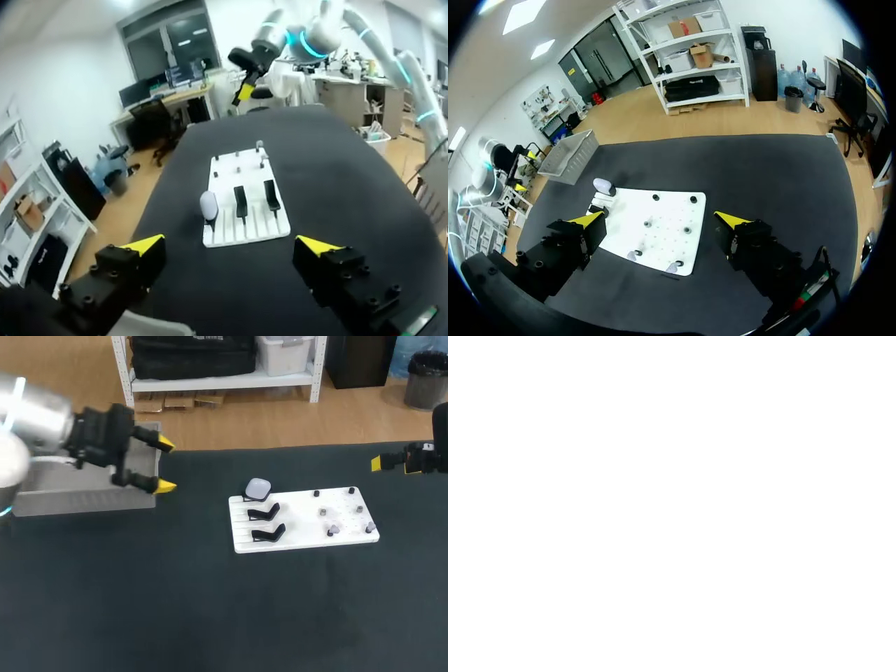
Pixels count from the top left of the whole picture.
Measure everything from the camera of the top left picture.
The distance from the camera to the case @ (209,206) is 31.5 cm.
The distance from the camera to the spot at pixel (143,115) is 186.8 cm.
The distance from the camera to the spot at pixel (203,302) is 21.0 cm.
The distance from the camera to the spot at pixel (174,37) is 235.7 cm.
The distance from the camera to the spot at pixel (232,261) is 26.3 cm.
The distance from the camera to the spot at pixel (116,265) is 6.1 cm.
